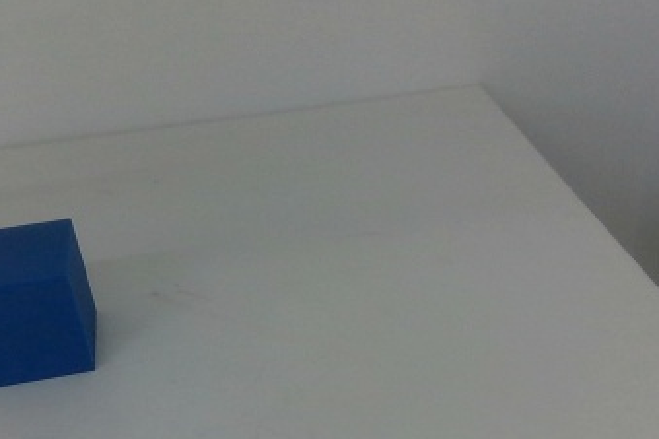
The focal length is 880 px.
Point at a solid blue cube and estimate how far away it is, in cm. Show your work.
Pixel: (18, 296)
Endpoints: (6, 229), (32, 380)
Span in pixels = √((32 − 6)² + (380 − 229)²) = 153 px
Physical span ≈ 6.8 cm
Distance = focal length × physical span ÷ span in pixels = 880 × 6.8 ÷ 153 = 39.1 cm
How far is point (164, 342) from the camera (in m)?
0.404
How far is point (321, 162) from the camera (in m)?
0.550
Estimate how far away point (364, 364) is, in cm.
37.8
